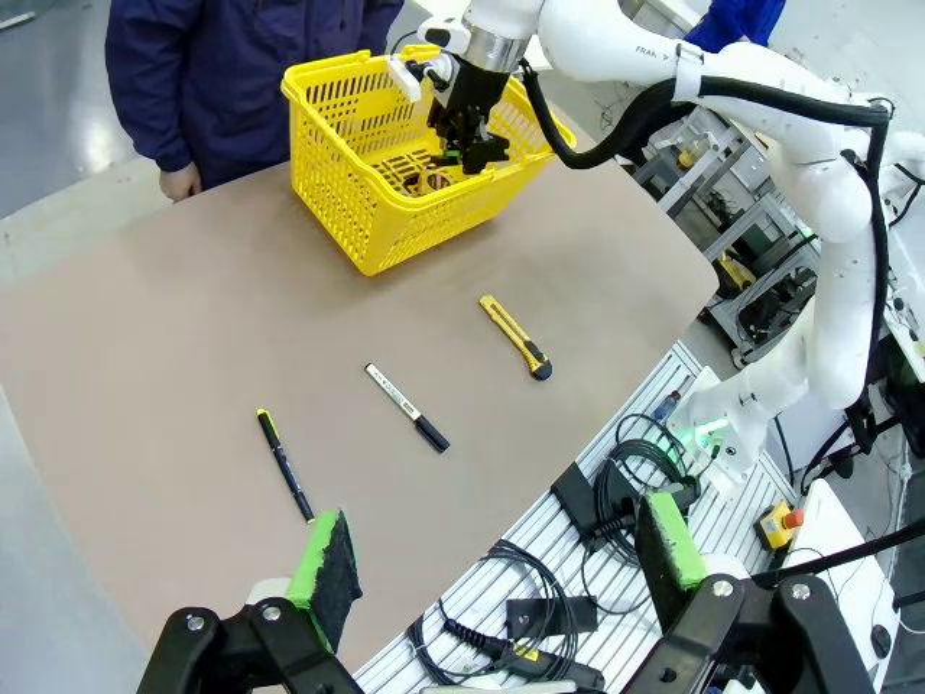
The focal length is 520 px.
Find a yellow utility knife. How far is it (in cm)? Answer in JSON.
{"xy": [538, 362], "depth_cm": 71.8}
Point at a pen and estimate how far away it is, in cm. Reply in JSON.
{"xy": [422, 425], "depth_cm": 60.8}
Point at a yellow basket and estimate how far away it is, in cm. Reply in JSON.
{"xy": [362, 104], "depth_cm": 67.5}
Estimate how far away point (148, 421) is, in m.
0.49
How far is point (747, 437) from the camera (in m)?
0.90
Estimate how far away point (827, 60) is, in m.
2.81
